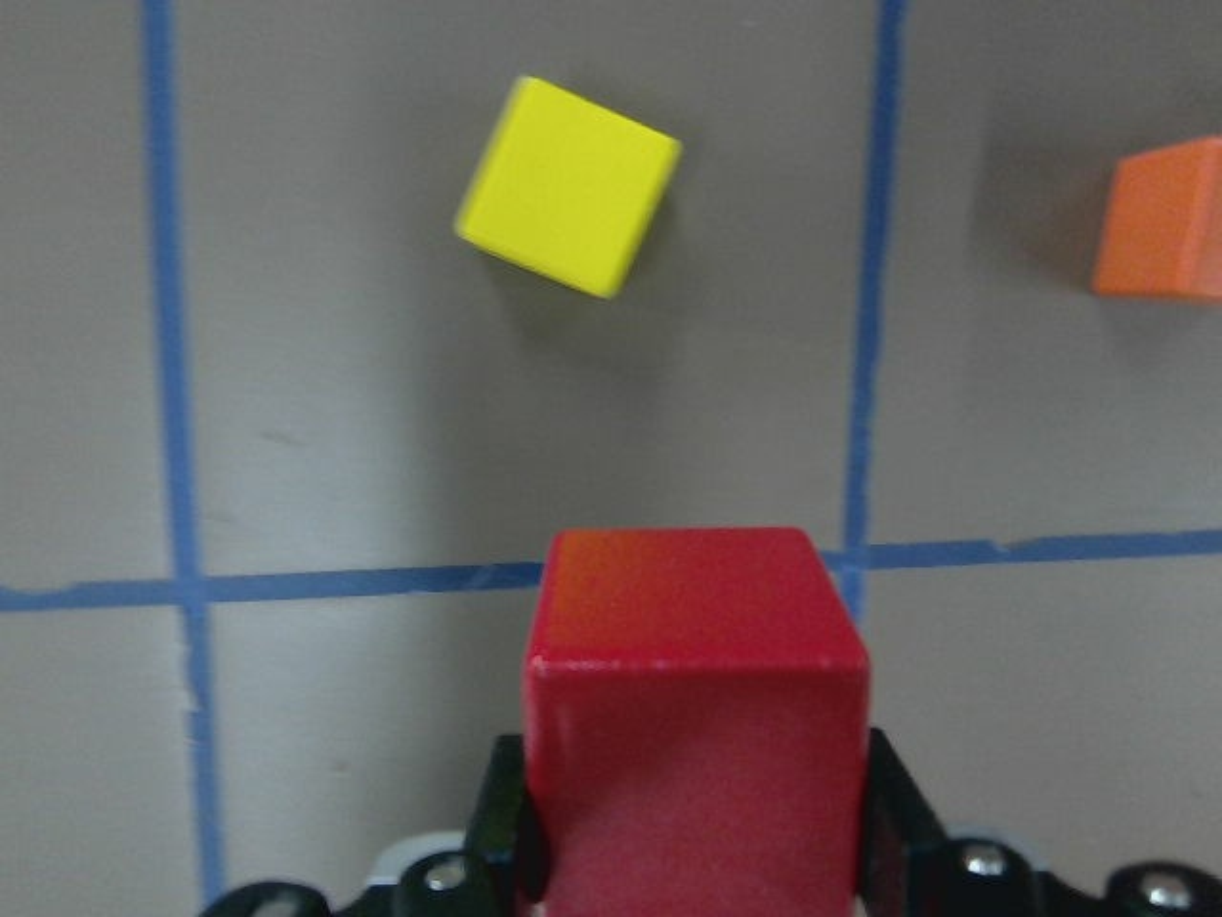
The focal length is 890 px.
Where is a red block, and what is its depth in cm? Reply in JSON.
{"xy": [697, 669], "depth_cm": 12.6}
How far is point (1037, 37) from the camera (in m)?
0.288
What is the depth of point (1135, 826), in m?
0.356
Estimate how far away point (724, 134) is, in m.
0.289
